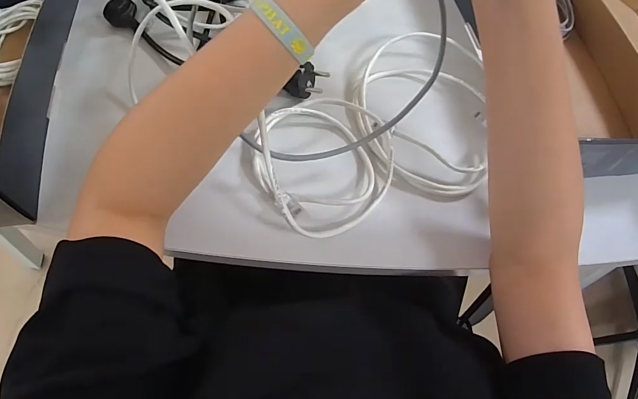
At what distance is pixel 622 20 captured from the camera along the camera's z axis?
399 mm

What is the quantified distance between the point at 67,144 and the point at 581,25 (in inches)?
26.78

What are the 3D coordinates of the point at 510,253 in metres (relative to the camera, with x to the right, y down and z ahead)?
(0.144, 0.043, 0.269)

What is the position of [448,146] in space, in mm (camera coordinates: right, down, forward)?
(124, -49, 358)

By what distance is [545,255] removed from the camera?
9.76 inches

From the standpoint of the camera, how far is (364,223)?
1.064 ft

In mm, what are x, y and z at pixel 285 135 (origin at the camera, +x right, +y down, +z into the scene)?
(-29, -56, 339)

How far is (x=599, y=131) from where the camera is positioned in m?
0.384

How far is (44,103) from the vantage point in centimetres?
30.7

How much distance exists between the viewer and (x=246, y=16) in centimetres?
20.8

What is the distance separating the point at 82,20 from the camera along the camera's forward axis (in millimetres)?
366

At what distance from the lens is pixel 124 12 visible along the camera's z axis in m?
0.354

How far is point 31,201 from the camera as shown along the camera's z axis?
0.269m
